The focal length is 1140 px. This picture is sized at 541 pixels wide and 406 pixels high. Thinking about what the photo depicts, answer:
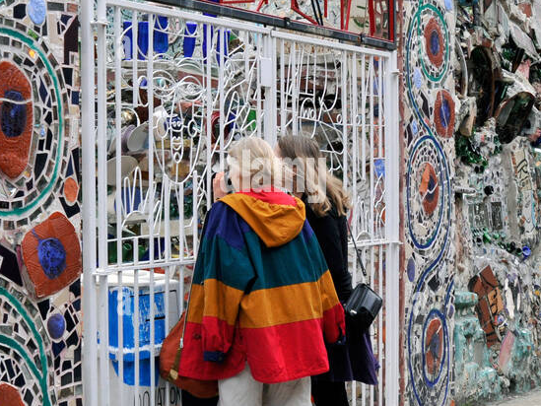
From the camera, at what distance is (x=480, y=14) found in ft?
28.5

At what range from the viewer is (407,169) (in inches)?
295

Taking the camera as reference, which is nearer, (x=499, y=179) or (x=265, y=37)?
(x=265, y=37)

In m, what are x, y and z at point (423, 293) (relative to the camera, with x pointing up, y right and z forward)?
(-0.61, 1.04, 7.71)

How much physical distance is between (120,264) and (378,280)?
2680mm

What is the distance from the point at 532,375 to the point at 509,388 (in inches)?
18.5

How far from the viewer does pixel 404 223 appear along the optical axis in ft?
24.5

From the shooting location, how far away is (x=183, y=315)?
5328 millimetres

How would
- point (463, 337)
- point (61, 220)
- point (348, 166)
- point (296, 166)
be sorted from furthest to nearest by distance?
1. point (463, 337)
2. point (348, 166)
3. point (296, 166)
4. point (61, 220)

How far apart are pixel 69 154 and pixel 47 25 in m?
0.53

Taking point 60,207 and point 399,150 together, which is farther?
point 399,150

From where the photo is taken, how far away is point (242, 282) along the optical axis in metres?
5.09

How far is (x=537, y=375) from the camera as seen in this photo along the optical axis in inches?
373

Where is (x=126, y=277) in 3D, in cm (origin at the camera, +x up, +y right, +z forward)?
(-34, -66, 521)

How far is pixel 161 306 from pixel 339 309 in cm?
86

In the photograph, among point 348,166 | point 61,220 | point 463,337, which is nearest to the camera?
point 61,220

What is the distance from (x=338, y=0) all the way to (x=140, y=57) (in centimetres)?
199

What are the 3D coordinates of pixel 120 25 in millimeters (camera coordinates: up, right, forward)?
(797, -672, 5106)

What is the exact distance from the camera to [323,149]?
685 centimetres

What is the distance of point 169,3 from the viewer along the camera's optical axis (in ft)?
17.9

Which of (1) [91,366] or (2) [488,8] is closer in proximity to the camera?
(1) [91,366]

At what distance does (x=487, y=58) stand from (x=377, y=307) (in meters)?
3.68

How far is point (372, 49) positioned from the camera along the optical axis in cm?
724
